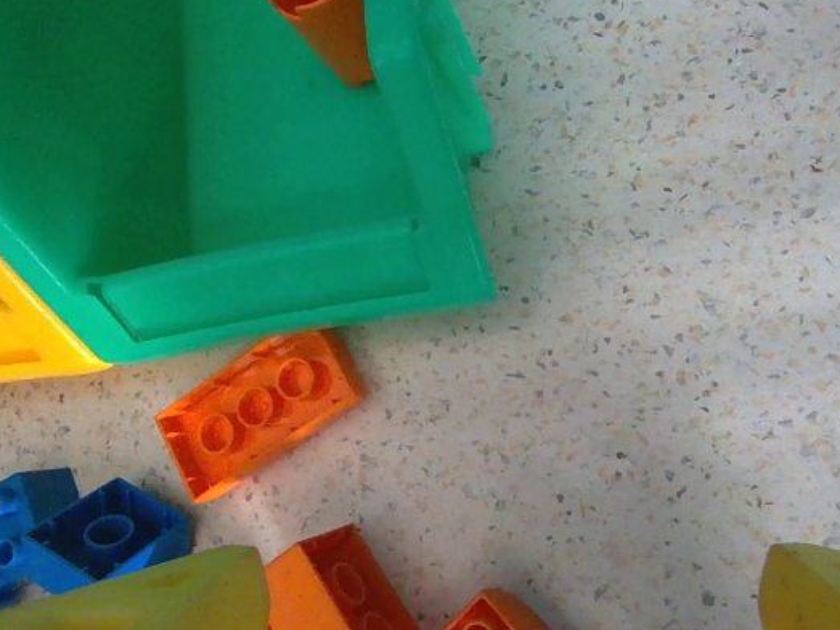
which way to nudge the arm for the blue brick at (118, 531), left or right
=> Left
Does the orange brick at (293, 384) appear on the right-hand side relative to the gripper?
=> No
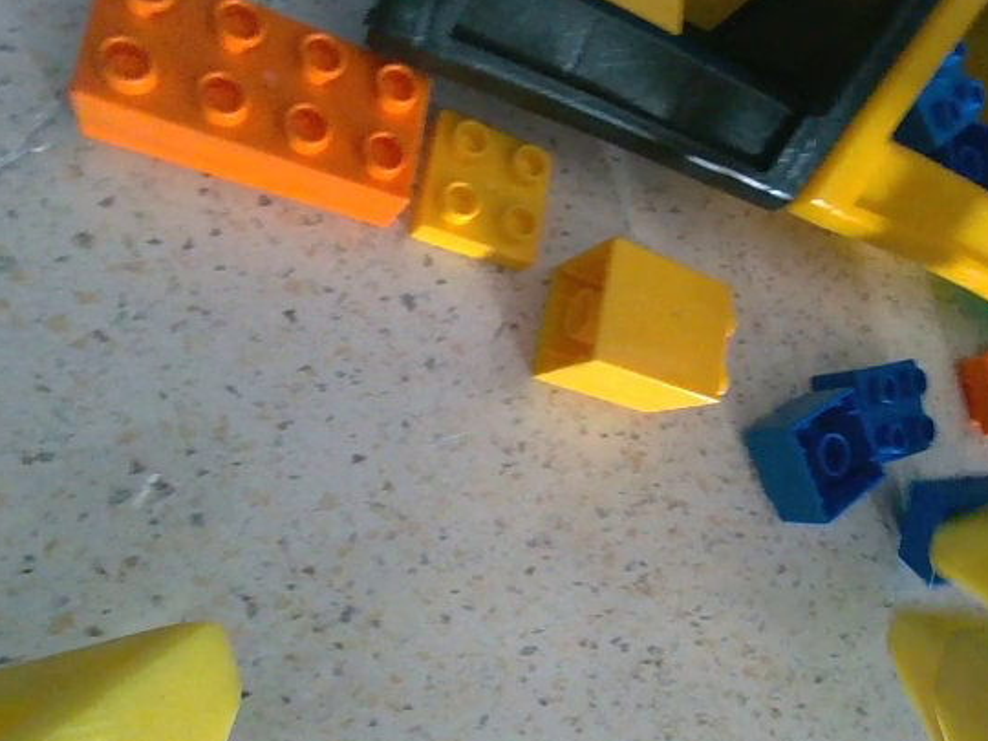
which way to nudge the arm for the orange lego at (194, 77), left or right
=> Left
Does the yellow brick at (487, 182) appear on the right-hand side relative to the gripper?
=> No
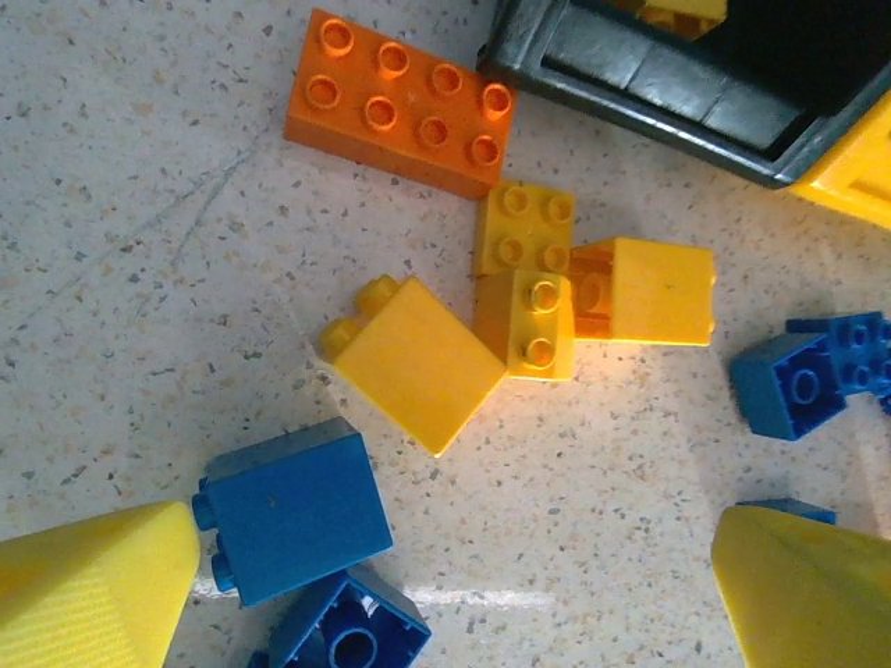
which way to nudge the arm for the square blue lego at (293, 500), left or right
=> Left
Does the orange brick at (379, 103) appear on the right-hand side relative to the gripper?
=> No
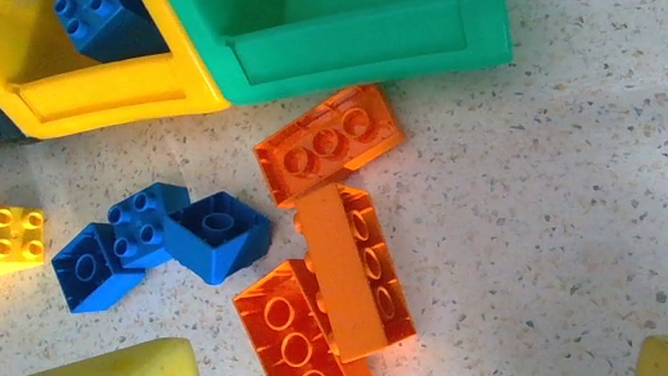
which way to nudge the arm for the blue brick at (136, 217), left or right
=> Left
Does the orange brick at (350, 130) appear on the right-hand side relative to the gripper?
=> No
